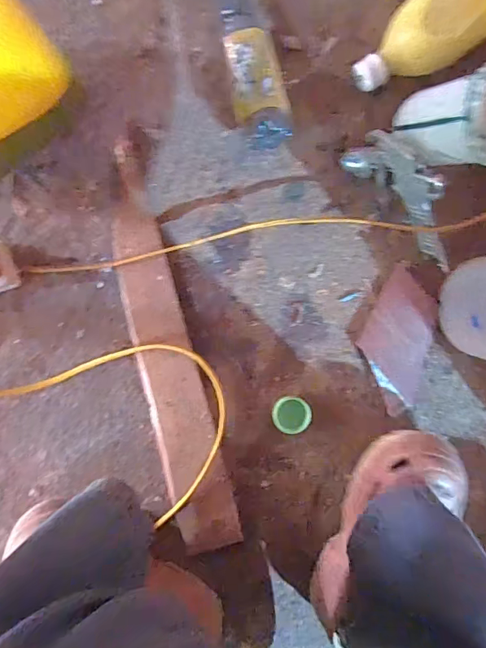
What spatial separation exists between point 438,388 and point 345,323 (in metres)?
0.148

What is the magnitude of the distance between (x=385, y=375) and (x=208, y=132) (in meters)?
0.351

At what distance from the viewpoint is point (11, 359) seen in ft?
1.699

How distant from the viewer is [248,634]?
55.2 centimetres

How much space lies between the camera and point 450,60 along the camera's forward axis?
0.477 metres

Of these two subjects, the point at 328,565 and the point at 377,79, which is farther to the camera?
the point at 328,565

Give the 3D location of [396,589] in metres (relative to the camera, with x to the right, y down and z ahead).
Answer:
(0.134, 0.231, 0.382)

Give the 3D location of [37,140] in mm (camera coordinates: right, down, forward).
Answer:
(-219, -196, 495)

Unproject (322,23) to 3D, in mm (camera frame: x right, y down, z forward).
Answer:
(92, -347, 514)

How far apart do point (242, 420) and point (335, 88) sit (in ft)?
1.314

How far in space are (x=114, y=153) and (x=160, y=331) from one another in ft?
0.666

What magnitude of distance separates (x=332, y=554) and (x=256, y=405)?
0.657ft

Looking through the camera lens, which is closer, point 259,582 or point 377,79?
point 377,79

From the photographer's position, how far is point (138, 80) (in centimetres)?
50.5

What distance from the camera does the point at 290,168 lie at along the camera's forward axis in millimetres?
518

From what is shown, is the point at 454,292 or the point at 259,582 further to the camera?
the point at 259,582

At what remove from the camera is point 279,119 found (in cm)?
46.9

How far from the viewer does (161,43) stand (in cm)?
50.5

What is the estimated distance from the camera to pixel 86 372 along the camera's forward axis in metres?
0.526

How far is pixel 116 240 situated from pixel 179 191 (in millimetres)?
91

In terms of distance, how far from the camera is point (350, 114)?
0.513m
